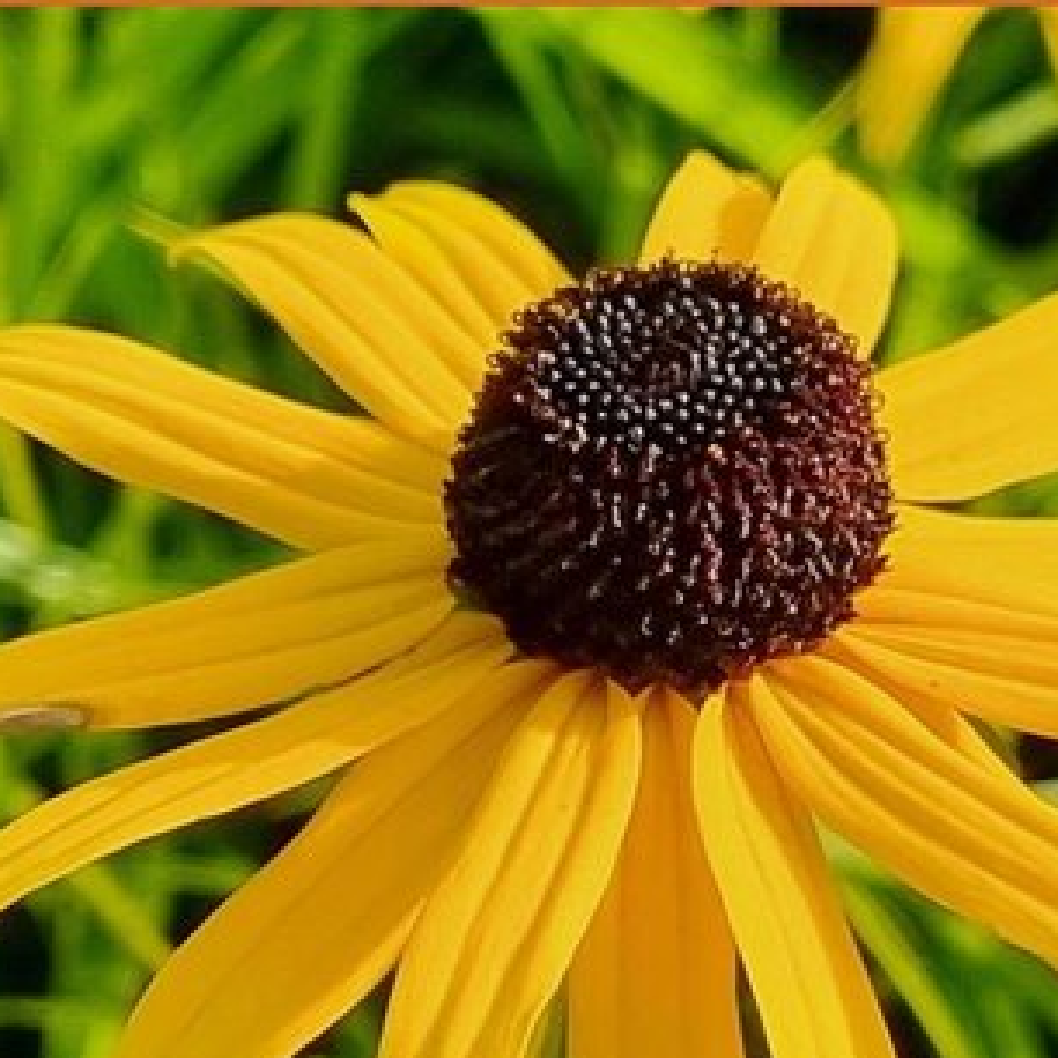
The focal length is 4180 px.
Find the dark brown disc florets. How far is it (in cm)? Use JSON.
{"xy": [671, 476], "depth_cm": 14.7}
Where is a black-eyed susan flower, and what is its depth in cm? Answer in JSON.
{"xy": [664, 698], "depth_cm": 15.0}
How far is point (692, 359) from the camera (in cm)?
14.9
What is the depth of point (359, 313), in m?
0.16
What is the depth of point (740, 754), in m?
0.15
